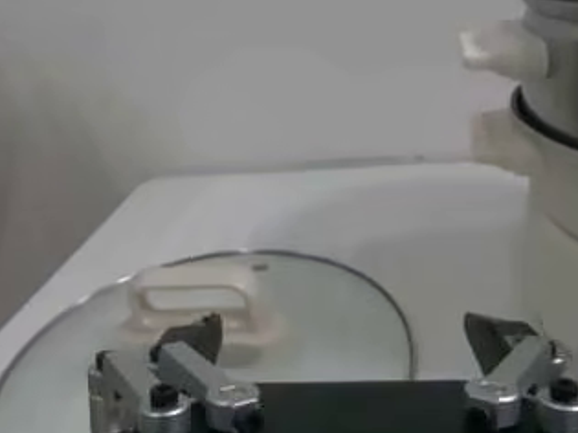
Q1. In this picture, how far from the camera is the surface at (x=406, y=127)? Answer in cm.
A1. 68.7 centimeters

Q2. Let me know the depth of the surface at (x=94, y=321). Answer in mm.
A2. 475 millimeters

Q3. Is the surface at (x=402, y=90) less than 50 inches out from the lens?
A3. yes

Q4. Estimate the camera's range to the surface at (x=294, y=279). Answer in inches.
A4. 19.4 inches

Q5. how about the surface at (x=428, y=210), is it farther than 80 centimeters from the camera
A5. no

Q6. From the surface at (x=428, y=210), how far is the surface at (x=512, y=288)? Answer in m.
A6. 0.149 meters

